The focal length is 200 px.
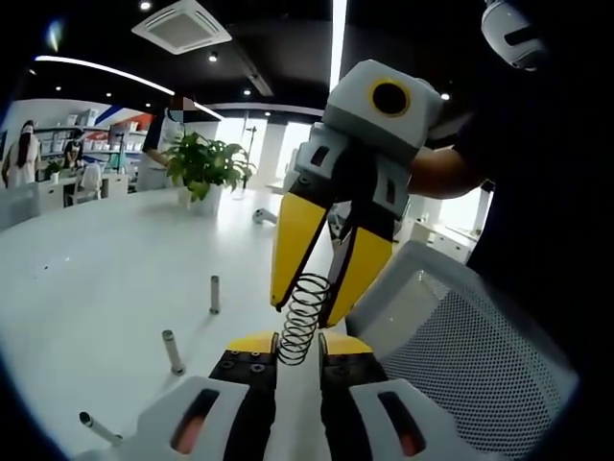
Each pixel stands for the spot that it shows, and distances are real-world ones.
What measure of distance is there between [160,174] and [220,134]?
13.936 feet

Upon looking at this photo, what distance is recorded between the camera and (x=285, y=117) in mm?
4548

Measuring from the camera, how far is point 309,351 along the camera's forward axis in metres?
0.227

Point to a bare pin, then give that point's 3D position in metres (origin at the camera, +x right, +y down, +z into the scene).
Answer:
(213, 294), at (-0.123, 0.078, 0.252)

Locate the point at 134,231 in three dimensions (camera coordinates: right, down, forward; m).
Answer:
(-0.479, -0.016, 0.431)

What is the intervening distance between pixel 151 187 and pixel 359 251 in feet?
5.108

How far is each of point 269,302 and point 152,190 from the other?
4.291 ft

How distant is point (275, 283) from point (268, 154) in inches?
203.40

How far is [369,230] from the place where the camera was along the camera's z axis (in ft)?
0.301

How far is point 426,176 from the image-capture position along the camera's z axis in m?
0.265

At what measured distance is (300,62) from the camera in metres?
2.613

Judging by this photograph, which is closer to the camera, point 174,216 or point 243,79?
point 174,216

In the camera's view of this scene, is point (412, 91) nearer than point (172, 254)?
Yes

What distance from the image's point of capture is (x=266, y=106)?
425.3cm

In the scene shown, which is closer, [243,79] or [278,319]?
[278,319]

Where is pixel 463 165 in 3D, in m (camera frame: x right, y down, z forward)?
(0.290, -0.130, 0.264)

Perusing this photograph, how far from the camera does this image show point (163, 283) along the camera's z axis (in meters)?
0.280

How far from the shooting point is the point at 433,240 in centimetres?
316.0
